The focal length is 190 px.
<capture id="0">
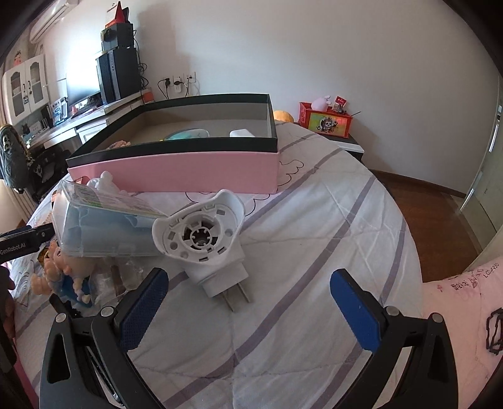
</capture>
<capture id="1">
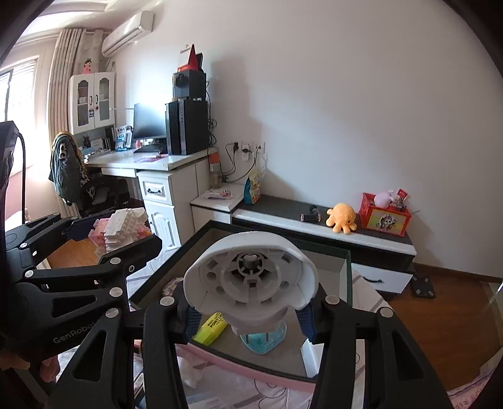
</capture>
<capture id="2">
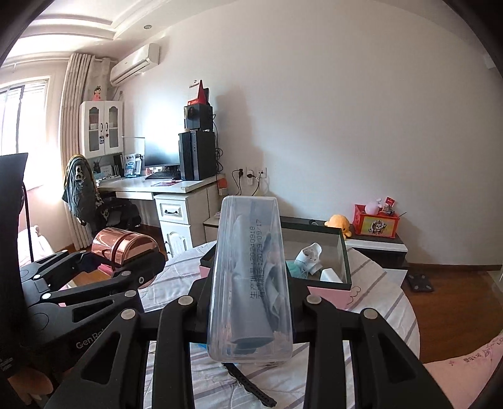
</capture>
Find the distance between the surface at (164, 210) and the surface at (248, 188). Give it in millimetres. About 696 millimeters.
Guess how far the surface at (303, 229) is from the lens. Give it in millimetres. About 500 millimeters.
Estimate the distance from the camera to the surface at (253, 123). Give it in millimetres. About 1405 millimeters.
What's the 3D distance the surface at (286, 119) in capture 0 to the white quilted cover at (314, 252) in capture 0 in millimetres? About 1050 millimeters.
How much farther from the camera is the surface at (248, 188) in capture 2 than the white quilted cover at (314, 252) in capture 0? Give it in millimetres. 1434 millimeters.
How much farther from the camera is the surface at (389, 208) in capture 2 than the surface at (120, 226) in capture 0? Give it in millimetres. 1076 millimeters.
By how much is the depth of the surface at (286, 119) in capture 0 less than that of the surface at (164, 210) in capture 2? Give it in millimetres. 281 millimeters.
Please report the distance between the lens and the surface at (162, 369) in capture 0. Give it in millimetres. About 79 millimeters.
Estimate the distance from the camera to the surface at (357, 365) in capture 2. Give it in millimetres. About 47 millimeters.
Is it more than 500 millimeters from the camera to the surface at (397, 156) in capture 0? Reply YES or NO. YES.
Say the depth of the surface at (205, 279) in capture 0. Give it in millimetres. About 104 millimeters.
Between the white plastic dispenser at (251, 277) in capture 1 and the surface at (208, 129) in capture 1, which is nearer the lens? The white plastic dispenser at (251, 277) in capture 1.
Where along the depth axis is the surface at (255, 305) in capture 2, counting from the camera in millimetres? About 76 millimeters.
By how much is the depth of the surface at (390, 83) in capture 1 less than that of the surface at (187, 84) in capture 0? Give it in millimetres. 326 millimeters.
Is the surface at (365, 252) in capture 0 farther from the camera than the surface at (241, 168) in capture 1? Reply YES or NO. NO.
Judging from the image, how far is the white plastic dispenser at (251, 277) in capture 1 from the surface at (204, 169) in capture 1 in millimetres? About 1296 millimeters.
